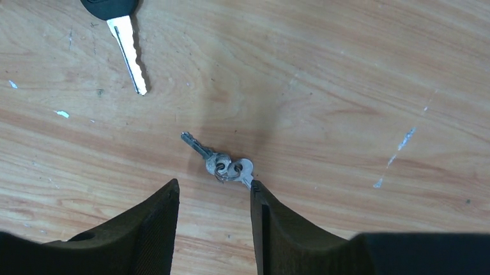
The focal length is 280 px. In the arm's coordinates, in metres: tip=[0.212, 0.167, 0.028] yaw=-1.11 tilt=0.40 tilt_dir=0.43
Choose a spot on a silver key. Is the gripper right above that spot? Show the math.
Silver key: at (119, 23)
Where the gripper would land: (216, 174)
Offset right in the image ≈ -0.043 m
Offset up in the image ≈ 0.080 m
Image right, in the arm's axes = (cos(yaw), sin(yaw)) = (cos(-1.11), sin(-1.11)) = (0.445, -0.896)
Image up, in the arm's axes = (-sin(yaw), cos(yaw)) = (0.896, 0.445)
Move = offset right × image right + offset up × image up = -0.043 × (0.445, -0.896) + 0.080 × (0.896, 0.445) = (0.053, 0.074) m
Goal = tip + move = (0.212, 0.167) + (0.053, 0.074) = (0.265, 0.241) m
Length of the move = √(0.053² + 0.074²) = 0.091 m
Lined up (within 0.02 m)? 0.091 ≥ 0.02, so no
